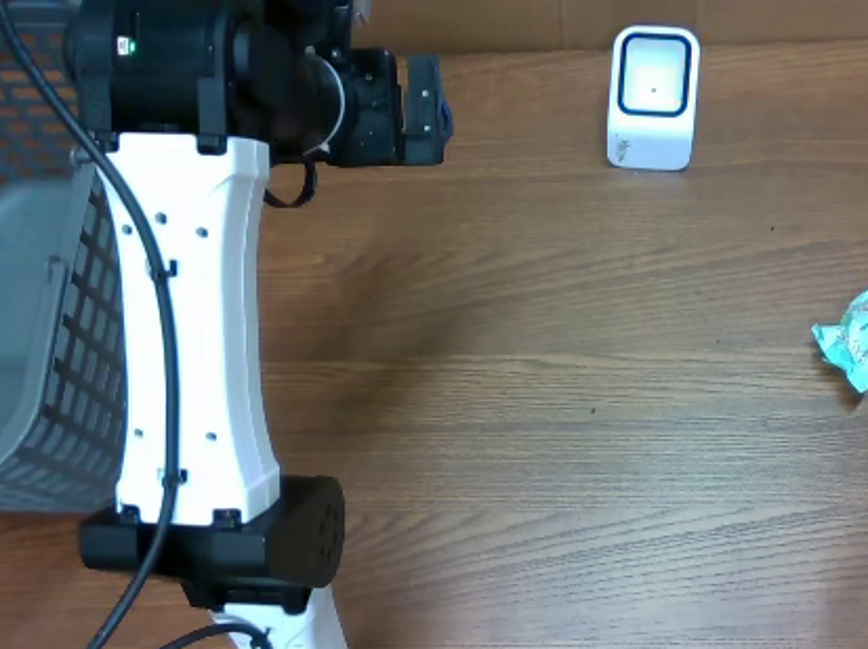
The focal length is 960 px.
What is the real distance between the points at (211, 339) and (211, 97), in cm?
10.5
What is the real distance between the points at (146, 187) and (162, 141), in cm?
2.2
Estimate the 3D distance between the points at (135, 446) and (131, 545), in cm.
4.7
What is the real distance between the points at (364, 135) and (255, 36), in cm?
16.0
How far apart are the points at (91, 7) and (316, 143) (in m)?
0.159
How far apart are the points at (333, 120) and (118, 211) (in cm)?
16.2
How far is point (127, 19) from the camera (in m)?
0.410
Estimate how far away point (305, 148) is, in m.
0.559
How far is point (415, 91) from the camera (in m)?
0.596
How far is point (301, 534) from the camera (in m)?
0.491
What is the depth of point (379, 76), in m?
0.578
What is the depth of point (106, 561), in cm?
45.1
